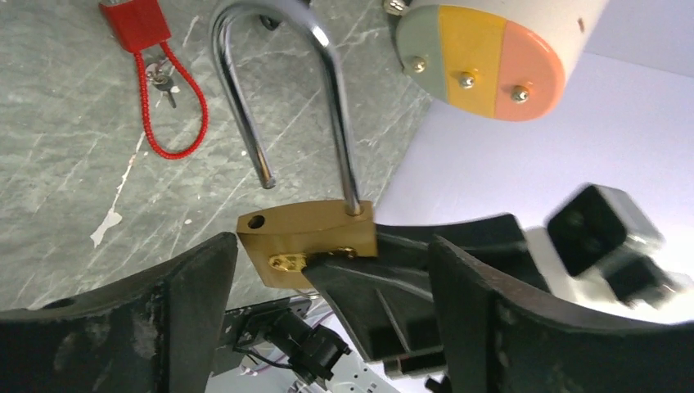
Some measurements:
from the camera's view, the brass padlock near (285, 232) is, relative to the thin key near (162, 82), on the right.
Pushing the brass padlock near (285, 232) to the thin key near (162, 82) moves it, in depth from the camera, farther
In this shot, the vertical image direction of the brass padlock near (285, 232) with respect to the thin key near (162, 82) is down.
